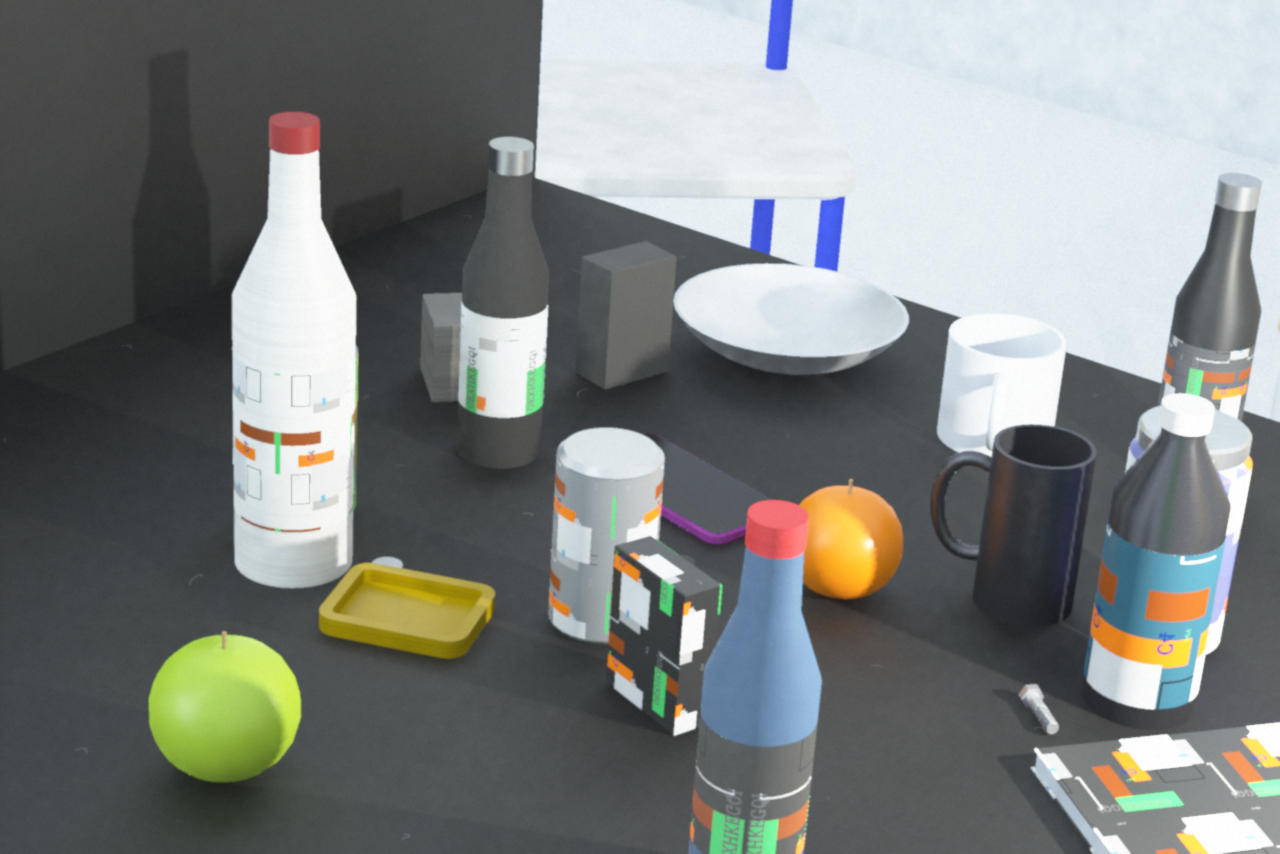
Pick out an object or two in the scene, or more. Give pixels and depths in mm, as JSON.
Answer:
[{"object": "bottle", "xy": [759, 702], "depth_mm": 1255}]

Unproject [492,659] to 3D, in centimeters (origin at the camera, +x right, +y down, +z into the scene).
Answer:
(-9.1, 14.3, 154.6)

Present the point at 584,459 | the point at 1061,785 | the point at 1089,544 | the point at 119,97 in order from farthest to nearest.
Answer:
the point at 119,97, the point at 1089,544, the point at 584,459, the point at 1061,785

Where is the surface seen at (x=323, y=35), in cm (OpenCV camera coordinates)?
(-25.7, -31.8, 204.5)

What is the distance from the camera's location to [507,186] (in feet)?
5.597

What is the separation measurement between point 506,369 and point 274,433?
23.2cm

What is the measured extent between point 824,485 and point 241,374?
0.447 meters

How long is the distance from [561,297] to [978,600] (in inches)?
22.02

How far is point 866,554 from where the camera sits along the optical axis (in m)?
1.602

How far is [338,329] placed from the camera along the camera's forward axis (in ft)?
5.081

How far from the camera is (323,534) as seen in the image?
1.602m

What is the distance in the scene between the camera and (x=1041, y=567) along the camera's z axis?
1.605 meters

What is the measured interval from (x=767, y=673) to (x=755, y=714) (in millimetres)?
22

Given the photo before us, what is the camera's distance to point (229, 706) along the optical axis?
136.7 centimetres

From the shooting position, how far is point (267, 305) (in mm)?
1531

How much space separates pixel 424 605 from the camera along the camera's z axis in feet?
5.232

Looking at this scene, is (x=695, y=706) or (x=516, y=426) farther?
(x=516, y=426)

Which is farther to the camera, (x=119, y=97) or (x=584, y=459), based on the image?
(x=119, y=97)
